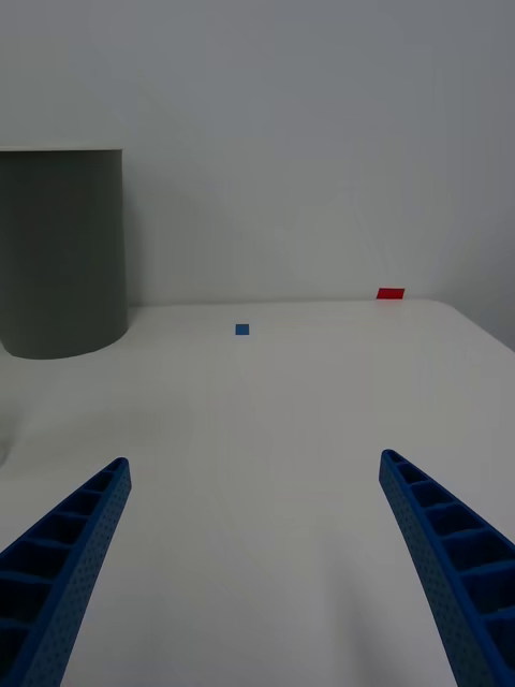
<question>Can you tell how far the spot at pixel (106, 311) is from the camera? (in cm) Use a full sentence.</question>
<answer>In camera coordinates, the spot at pixel (106, 311) has a depth of 52.4 cm.</answer>
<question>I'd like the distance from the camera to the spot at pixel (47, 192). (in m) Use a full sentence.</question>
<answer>Relative to the camera, the spot at pixel (47, 192) sits at a depth of 0.415 m.</answer>
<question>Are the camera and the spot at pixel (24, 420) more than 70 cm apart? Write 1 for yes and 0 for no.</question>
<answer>0</answer>
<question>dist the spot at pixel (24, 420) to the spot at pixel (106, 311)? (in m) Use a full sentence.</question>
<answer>A string stretched from the spot at pixel (24, 420) to the spot at pixel (106, 311) would measure 0.177 m.</answer>
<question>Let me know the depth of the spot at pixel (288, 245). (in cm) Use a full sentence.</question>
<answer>The range from the camera to the spot at pixel (288, 245) is 65.8 cm.</answer>
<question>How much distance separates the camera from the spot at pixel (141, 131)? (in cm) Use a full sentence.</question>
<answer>From the lens, the spot at pixel (141, 131) is about 56.3 cm away.</answer>
